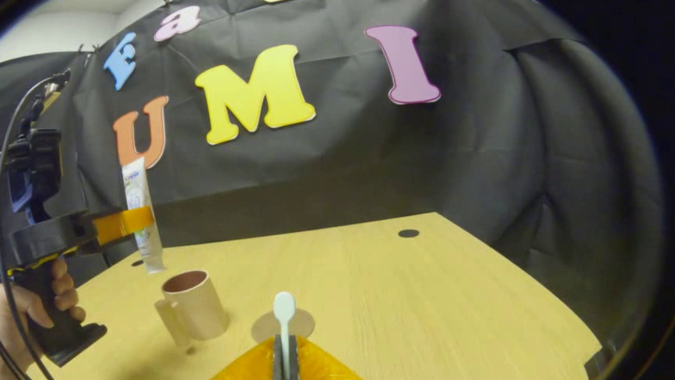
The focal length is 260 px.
**Question:** Estimate how far from the lens the wooden desktop @ (412, 314) is. Reply in plain English.
**Answer:** It's 11.6 inches away.

**Question:** Please tell me the depth of the point at (387, 278) as seen from the camera. Reply in plain English.
**Answer:** I'd say 15.9 inches.

**Question:** Which one is closer to the lens, the beige mug @ (194, 304) or the point at (364, 265), in this image? Reply in plain English.
**Answer:** The beige mug @ (194, 304) is closer to the camera.

**Question:** The point at (357, 223): less than 14 inches from camera?
**Answer:** No

**Question:** Find the distance between the point at (483, 340) and the camera. Reply in plain English.
**Answer:** Roughly 8.4 inches from the viewpoint.

**Question:** Checking: how far is the point at (115, 339) from my camera right now? Reply in plain English.
**Answer:** Approximately 8.7 inches.

**Question:** Is the point at (218, 244) less than 12 inches from the camera?
**Answer:** No

**Question:** Let me check the distance from the wooden desktop @ (412, 314) to the point at (387, 278). Reply in plain English.
**Answer:** Around 4.4 inches.

